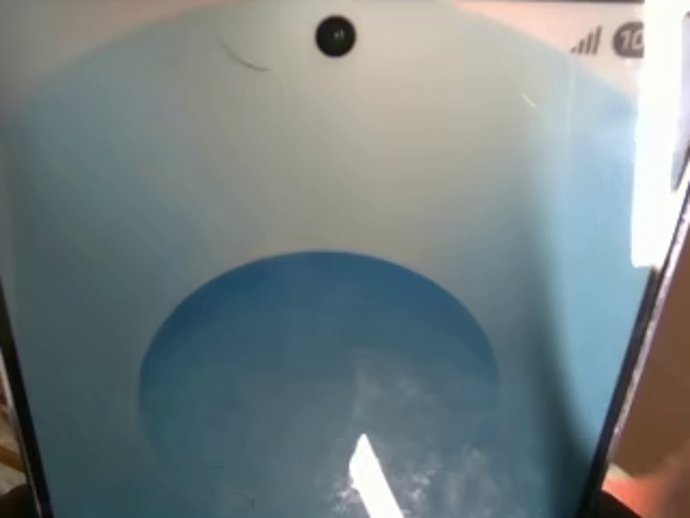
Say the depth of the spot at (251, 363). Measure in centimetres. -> Around 7 cm
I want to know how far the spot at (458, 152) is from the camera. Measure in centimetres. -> Around 6 cm
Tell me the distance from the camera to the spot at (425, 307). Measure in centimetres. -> Around 7 cm
